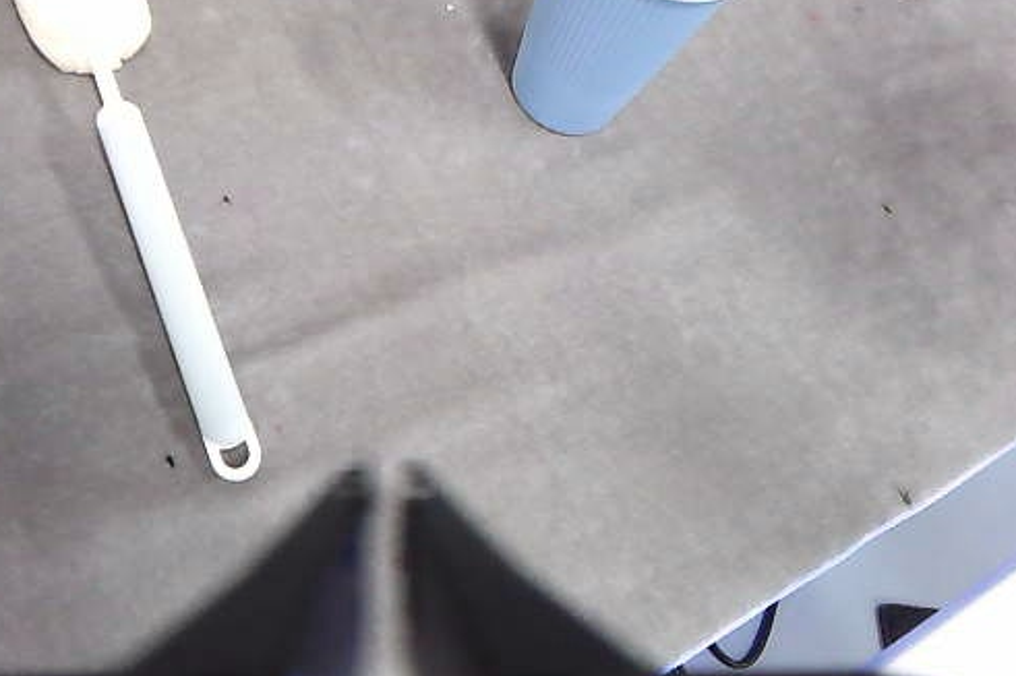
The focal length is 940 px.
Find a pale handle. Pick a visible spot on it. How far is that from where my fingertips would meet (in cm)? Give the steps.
Where the fingertips would meet: at (391, 528), depth ≈ 12.3 cm
Pale handle: at (154, 224), depth ≈ 37.6 cm
Forward = object depth - fingertip depth = 37.6 - 12.3 = 25.3 cm
Right of the fingertips ≈ -9.3 cm
Down from the fingertips ≈ -6.1 cm
Straight-line distance = sqrt(forward^2 + right^2 + down^2) = sqrt(25.3^2 + (-9.3)^2 + (-6.1)^2) = 27.6 cm
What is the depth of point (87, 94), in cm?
42.5
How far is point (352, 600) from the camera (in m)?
0.105
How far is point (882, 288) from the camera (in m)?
0.471
